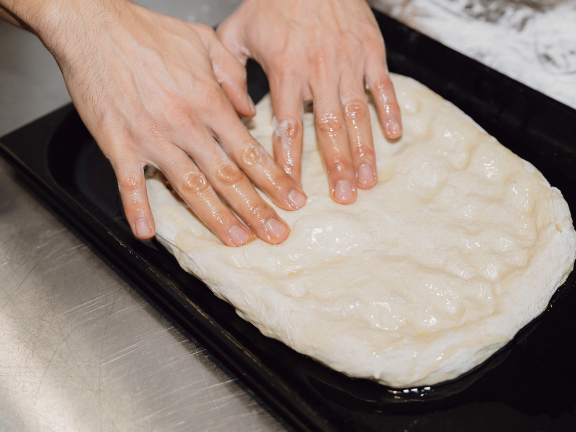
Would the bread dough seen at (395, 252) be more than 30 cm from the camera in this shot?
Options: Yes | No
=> Yes
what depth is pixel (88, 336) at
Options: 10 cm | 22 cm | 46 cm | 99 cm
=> 46 cm
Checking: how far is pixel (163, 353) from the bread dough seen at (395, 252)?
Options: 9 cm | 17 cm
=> 17 cm
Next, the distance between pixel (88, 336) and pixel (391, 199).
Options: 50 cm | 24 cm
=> 24 cm
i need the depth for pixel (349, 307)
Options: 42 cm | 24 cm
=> 42 cm
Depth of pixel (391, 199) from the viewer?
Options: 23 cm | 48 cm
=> 48 cm
